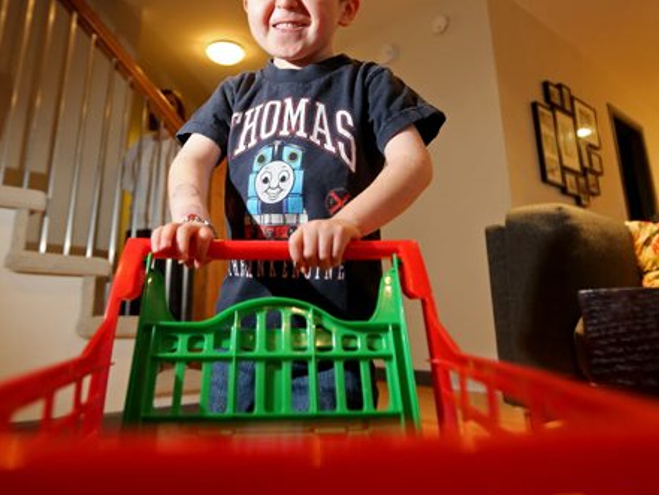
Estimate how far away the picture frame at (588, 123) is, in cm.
304.1
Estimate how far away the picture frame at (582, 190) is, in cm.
285.6
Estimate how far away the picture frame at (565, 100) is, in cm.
285.9
